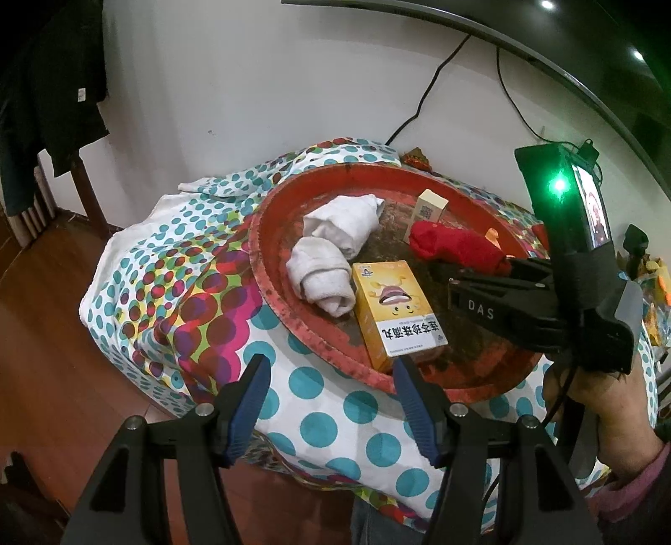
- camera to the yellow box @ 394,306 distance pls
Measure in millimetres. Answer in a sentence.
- The yellow box @ 394,306 appears at a camera distance of 185 millimeters.
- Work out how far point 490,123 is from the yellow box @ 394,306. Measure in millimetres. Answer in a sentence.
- Measured in 3D, the distance from point 490,123 to the yellow box @ 394,306 is 443 millimeters.
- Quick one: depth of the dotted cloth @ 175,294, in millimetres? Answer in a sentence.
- The camera's distance to the dotted cloth @ 175,294 comes out to 320 millimeters.
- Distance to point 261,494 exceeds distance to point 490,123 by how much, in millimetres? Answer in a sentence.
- The extra depth of point 261,494 over point 490,123 is 194 millimeters.
